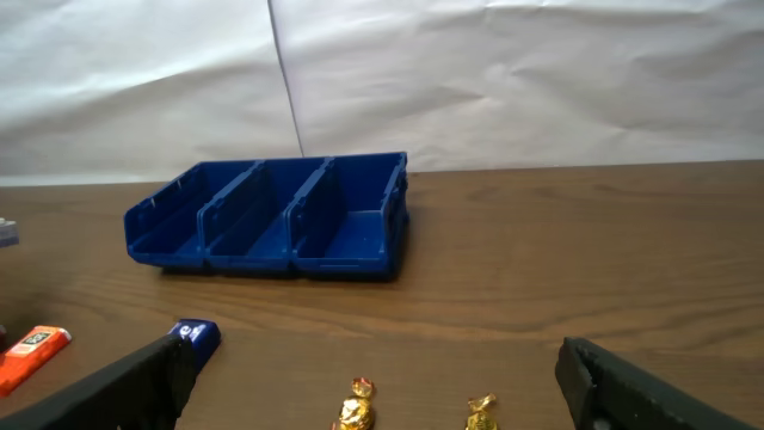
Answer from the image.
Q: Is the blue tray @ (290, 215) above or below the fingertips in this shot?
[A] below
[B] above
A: B
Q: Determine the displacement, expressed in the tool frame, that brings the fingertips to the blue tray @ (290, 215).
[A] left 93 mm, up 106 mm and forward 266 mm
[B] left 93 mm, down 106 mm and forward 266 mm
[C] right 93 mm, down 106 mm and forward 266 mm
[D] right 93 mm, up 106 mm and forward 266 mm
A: B
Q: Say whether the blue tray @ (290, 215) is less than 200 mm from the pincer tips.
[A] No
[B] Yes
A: A
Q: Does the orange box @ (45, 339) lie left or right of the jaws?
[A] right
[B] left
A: B
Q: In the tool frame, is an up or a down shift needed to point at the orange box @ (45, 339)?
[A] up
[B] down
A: B
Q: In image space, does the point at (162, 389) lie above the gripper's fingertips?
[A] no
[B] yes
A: A
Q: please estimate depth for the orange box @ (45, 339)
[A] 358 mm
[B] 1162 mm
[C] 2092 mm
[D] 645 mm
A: A
